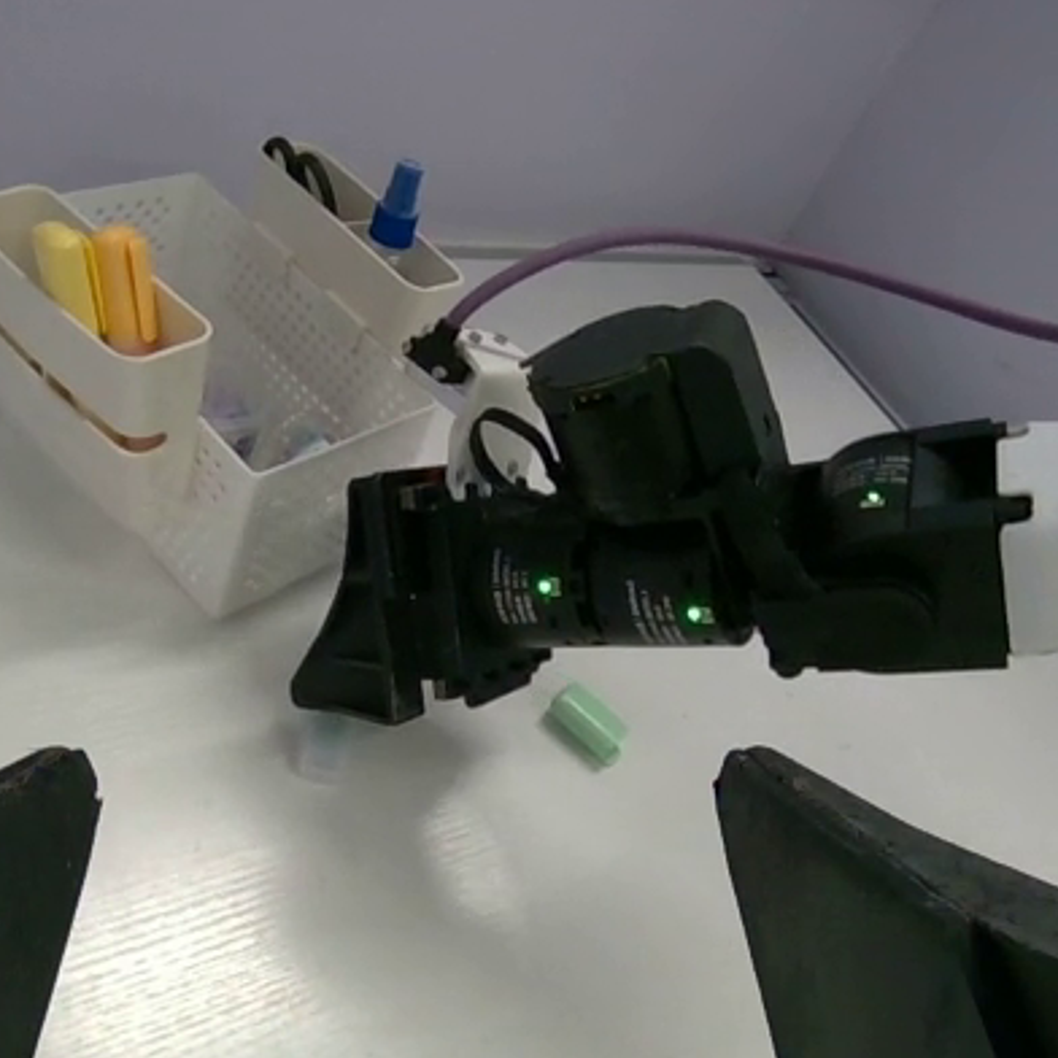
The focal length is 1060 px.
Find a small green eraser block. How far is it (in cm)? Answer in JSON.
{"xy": [578, 711], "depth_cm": 53.9}
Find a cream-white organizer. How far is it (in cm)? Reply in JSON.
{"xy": [271, 338], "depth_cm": 57.3}
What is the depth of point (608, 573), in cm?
37.2
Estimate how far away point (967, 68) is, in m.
0.839
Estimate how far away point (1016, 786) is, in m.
0.647
